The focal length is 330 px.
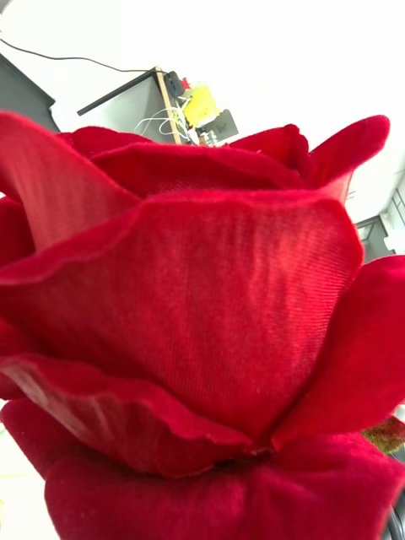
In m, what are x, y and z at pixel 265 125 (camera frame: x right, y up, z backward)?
(0.512, 1.149, -2.609)

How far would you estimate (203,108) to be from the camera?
2.143m

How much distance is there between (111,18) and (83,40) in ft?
0.616

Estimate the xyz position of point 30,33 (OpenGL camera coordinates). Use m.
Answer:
(-0.830, 1.160, -1.600)

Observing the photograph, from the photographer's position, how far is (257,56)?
6.593 ft

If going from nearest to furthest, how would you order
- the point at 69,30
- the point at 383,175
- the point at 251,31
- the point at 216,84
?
the point at 69,30, the point at 251,31, the point at 216,84, the point at 383,175

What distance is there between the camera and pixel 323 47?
6.679 feet

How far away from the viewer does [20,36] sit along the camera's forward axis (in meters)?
1.601

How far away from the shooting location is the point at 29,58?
1.730 m

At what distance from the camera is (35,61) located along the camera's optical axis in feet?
5.729

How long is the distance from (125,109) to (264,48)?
0.954 metres

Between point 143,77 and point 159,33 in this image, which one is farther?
point 143,77

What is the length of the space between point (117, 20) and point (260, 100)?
1109 millimetres

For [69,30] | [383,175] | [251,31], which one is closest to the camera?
[69,30]

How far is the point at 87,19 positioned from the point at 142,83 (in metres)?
0.478

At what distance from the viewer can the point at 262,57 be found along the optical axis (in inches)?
79.61

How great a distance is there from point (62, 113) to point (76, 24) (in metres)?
0.504

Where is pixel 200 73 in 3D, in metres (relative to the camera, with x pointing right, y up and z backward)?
(-0.002, 1.223, -2.042)

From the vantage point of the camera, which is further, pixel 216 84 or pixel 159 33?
pixel 216 84

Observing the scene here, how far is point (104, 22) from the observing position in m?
1.632

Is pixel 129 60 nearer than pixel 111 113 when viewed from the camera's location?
Yes

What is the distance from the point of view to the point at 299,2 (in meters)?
1.756

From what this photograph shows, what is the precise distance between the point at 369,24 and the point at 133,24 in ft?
4.574
